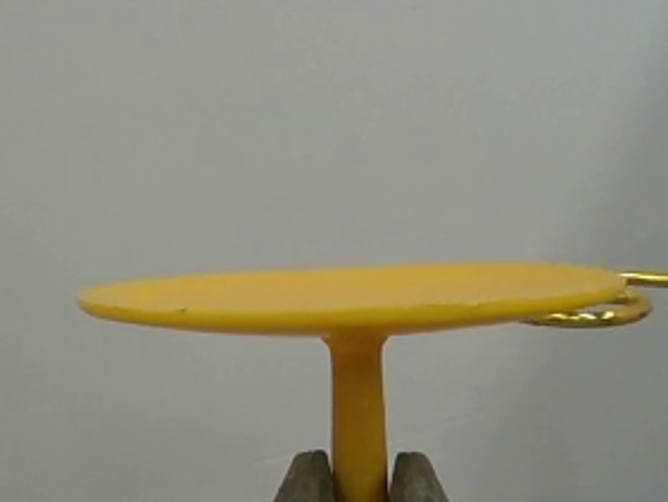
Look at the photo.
Q: Identify the one closer to the camera: the surface at x=122, y=70 or the surface at x=353, y=403. Return JSON.
A: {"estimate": "surface at x=353, y=403"}
Q: Tell me how far into the scene the surface at x=471, y=369 sits, measured from the camera. Report lengths in centimeters. Return JSON.
A: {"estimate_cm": 46.5}
Q: Which object, the surface at x=505, y=369 or the surface at x=34, y=315, has more distance to the camera? Return JSON.
A: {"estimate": "surface at x=505, y=369"}
Q: Distance between the surface at x=303, y=398 and the surface at x=436, y=391 please
Report lengths in centimeters. Return JSON.
A: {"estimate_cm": 7.4}
Q: Is distance camera to the surface at x=303, y=398 smaller than 70 centimetres? Return JSON.
A: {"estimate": true}
Q: Between the surface at x=505, y=369 and the surface at x=122, y=70, what's the distance, in centimeters? Return JSON.
A: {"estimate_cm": 24.3}
Q: Can you measure the surface at x=353, y=403 to the surface at x=471, y=369, in centimeters? Return JSON.
A: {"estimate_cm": 34.9}
